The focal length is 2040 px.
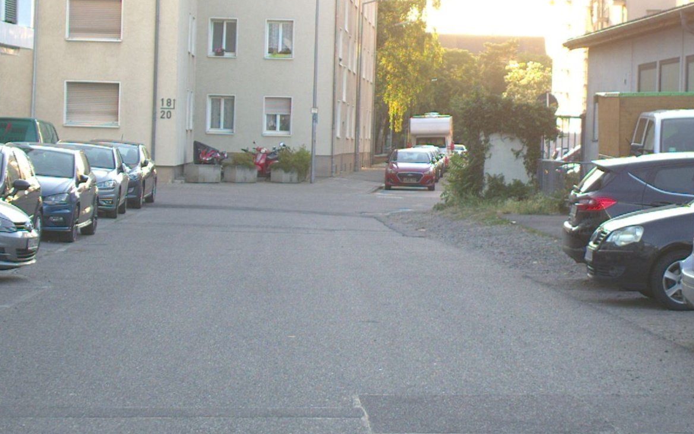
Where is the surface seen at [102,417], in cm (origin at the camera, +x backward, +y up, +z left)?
(-1137, -111, 136)

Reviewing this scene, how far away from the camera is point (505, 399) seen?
1225 cm

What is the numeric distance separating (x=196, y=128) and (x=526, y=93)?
21195 mm

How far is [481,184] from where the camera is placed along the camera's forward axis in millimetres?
48058

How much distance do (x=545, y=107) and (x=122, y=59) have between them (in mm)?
21494

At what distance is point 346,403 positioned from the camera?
471 inches

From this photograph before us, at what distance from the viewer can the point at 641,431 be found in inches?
427

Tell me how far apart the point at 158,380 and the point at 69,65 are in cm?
5352

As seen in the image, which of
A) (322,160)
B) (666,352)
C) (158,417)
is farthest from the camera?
(322,160)

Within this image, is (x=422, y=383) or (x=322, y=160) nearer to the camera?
(x=422, y=383)

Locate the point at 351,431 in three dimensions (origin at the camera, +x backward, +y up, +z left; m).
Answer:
(-10.89, -1.14, -0.02)

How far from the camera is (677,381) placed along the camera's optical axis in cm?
1316

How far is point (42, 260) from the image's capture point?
875 inches

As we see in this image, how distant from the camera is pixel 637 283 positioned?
19527mm

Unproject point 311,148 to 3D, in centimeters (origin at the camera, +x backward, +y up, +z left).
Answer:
(-7142, 239, 125)

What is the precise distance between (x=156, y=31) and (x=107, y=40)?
161cm

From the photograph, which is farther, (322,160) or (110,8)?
(322,160)

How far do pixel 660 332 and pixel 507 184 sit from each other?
31.2 metres

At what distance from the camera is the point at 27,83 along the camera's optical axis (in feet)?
215

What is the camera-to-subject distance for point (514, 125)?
47772 millimetres

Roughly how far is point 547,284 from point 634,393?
9696 millimetres

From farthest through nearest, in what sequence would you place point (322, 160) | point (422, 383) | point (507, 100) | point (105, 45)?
1. point (322, 160)
2. point (105, 45)
3. point (507, 100)
4. point (422, 383)
